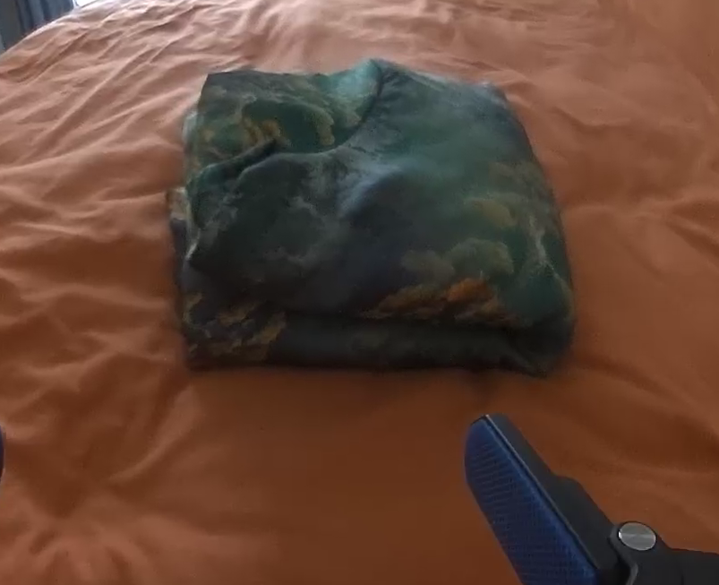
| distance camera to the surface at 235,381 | 36.9 cm |
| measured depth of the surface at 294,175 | 33.9 cm |
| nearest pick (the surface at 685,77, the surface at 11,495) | The surface at 11,495 |
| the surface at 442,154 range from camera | 38.9 cm |
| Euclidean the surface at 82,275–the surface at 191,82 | 42.7 cm |
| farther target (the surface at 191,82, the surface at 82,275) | The surface at 191,82 |
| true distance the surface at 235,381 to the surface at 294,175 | 14.5 cm |
